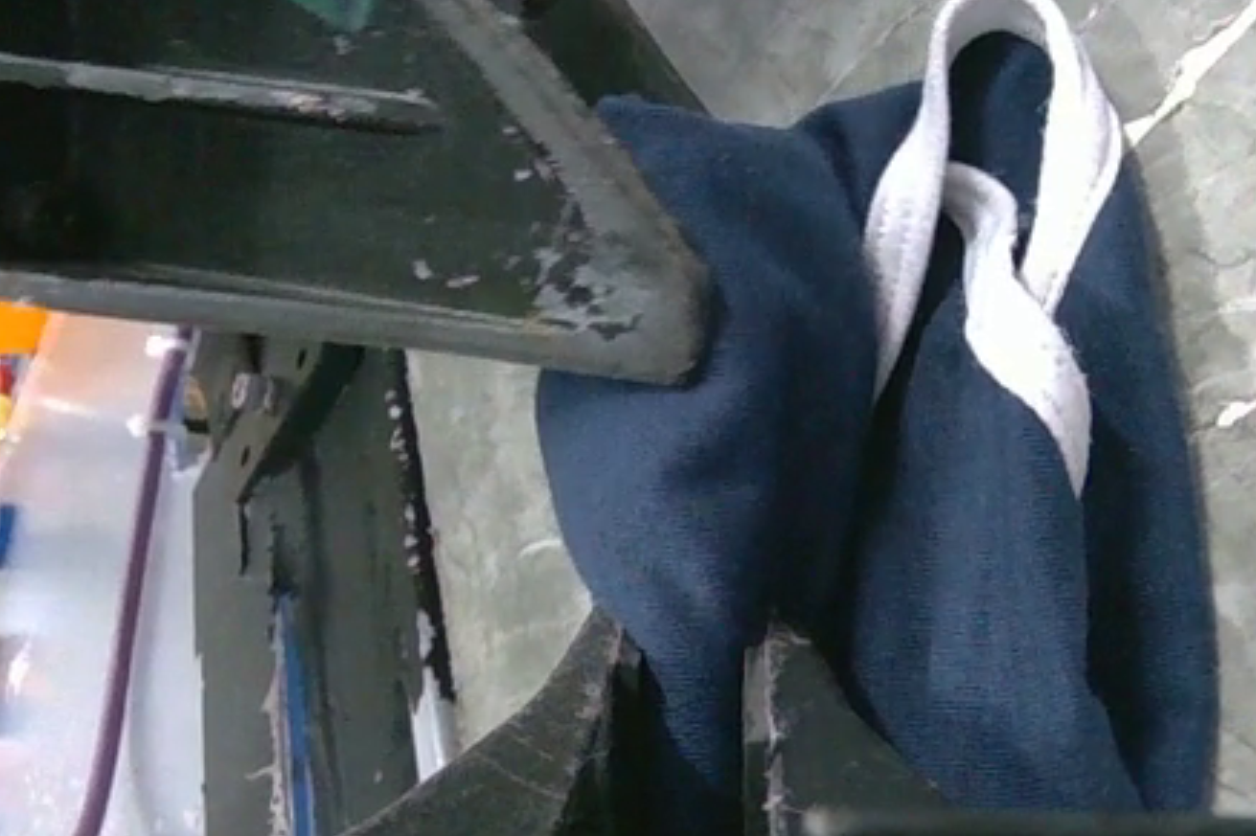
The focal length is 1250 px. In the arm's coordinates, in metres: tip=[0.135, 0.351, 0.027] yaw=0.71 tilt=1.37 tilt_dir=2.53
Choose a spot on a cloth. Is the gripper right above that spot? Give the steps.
Cloth: at (903, 486)
Going straight down, the gripper lands at: (832, 658)
Gap right in the picture ≈ 0.028 m
Gap up in the picture ≈ 0.011 m
Picture right, in the arm's axes = (cos(yaw), sin(yaw)) = (cos(0.71), sin(0.71)) = (0.758, 0.652)
Picture up, in the arm's axes = (-sin(yaw), cos(yaw)) = (-0.652, 0.758)
Move = gap right · picture right + gap up · picture up = 0.028 · (0.758, 0.652) + 0.011 · (-0.652, 0.758) = (0.014, 0.027) m
Target = tip + move = (0.135, 0.351) + (0.014, 0.027) = (0.149, 0.378) m
Length of the move = √(0.014² + 0.027²) = 0.030 m
Lined up (within 0.02 m)? 0.030 ≥ 0.02, so no
